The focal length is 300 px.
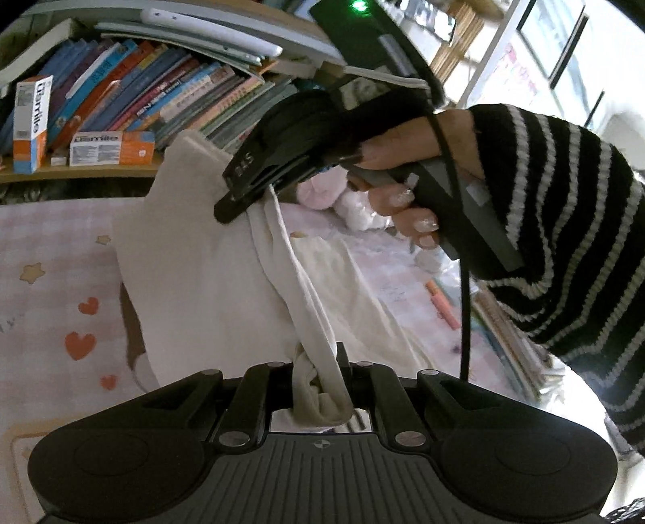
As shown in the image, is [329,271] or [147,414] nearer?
[147,414]

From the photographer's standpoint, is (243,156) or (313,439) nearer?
(313,439)

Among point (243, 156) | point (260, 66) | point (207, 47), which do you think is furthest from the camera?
point (260, 66)

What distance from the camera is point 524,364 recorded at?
39.5 cm

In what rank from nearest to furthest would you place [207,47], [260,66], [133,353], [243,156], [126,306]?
[243,156], [133,353], [126,306], [207,47], [260,66]

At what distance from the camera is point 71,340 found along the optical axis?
0.20 m

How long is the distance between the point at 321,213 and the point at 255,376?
0.51 meters

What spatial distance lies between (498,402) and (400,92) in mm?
123

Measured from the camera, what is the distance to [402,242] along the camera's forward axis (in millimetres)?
631

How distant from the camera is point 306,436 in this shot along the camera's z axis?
6.1 centimetres

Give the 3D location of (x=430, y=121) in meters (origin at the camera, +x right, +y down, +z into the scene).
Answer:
(0.050, -0.073, 0.122)

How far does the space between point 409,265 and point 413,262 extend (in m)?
0.03

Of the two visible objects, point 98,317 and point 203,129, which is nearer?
point 98,317

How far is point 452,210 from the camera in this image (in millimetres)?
142

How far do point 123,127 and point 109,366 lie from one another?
37.9 cm

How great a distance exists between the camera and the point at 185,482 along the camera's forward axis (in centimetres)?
4.3

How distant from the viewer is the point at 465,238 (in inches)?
5.77

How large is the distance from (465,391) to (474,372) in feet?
1.29

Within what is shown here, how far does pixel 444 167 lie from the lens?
0.442 feet

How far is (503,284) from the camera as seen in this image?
0.480ft

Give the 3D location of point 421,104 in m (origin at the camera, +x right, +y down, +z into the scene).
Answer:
(0.045, -0.080, 0.117)

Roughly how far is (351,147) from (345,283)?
30.6cm

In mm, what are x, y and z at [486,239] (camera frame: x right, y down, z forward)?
(84, -19, 137)
